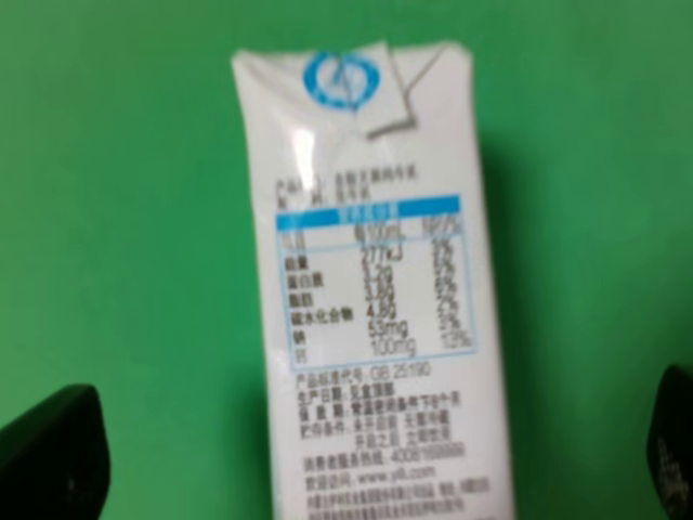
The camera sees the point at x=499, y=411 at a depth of 0.106 meters.
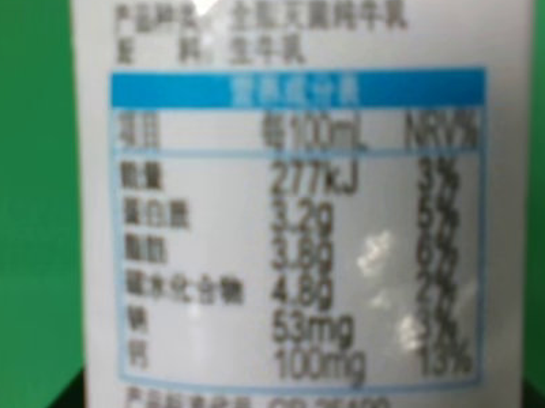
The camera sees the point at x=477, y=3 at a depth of 0.069 meters.
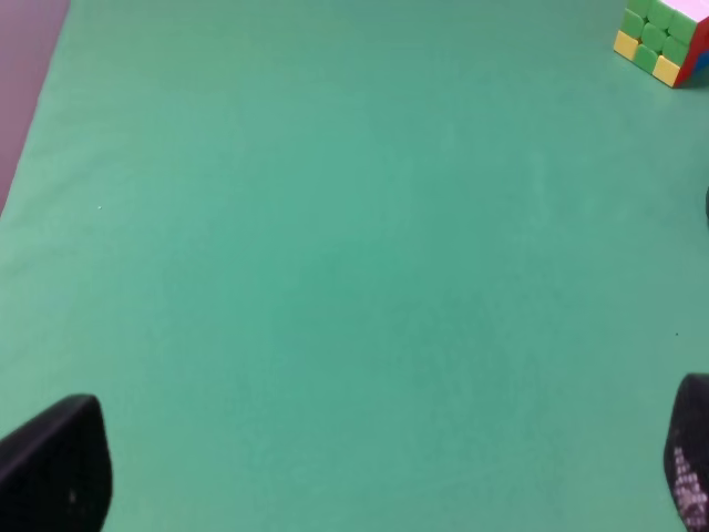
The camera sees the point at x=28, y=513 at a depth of 0.086 meters.
